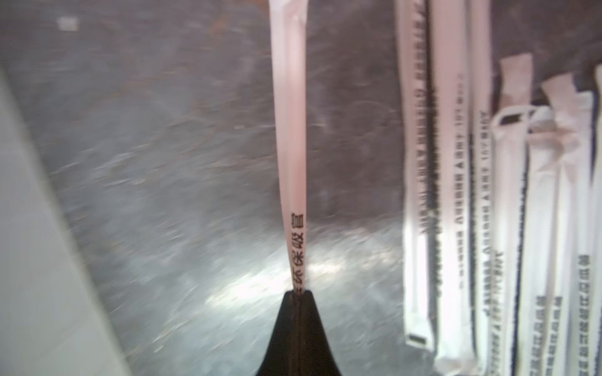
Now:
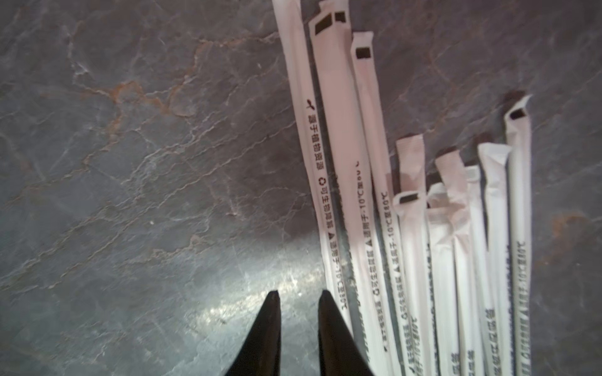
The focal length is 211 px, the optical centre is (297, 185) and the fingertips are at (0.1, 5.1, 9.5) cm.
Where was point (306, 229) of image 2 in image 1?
[391, 149]
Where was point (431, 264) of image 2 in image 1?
[526, 195]
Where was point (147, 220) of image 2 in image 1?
[236, 124]
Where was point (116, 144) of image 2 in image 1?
[217, 44]
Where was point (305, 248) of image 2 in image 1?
[387, 169]
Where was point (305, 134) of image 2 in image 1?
[407, 42]
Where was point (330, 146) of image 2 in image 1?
[431, 58]
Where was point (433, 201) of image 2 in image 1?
[535, 127]
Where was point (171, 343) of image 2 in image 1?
[240, 253]
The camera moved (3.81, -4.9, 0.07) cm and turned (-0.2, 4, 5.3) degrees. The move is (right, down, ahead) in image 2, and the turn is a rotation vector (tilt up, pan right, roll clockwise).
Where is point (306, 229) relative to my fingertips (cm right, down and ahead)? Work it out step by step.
In image 1: (391, 149)
Lens distortion: small
Corrected for the turn = (391, 149) rotated by (0.2, -4, -5.3) degrees = (370, 142)
Shift in y = 142 - 229 = -87 px
Pixels from centre = 142 - 185 = -43 px
Depth = (focal length · move down - pixels from centre · move ahead) / shift = (211 · (-4.9) - (-43) · 0.07) / (-87) = (-1033.9 - (-3.01)) / (-87) = -1030.89 / (-87) = 11.8 cm
Right of the camera ≈ 0.5 cm
Down from the camera ≈ 2.3 cm
Offset = (right, down, depth) - fingertips = (0.5, 2.3, 11.8) - (0.1, 5.1, 9.5) = (0.4, -2.8, 2.3) cm
Is that point where the fingertips would close? no
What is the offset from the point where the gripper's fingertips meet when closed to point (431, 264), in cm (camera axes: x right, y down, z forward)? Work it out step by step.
In image 1: (526, 195)
Lens distortion: small
Corrected for the turn = (526, 195) rotated by (0.2, -4, -5.3) degrees = (496, 175)
Shift in y = 175 - 264 = -89 px
Pixels from centre = 175 - 185 = -10 px
Depth = (focal length · move down - pixels from centre · move ahead) / shift = (211 · (-4.9) - (-10) · 0.07) / (-89) = (-1033.9 - (-0.7)) / (-89) = -1033.2 / (-89) = 11.6 cm
Right of the camera ≈ 7.4 cm
Down from the camera ≈ 4.1 cm
Offset = (right, down, depth) - fingertips = (7.4, 4.1, 11.6) - (0.1, 5.1, 9.5) = (7.3, -1.0, 2.1) cm
Is that point where the fingertips would close? no
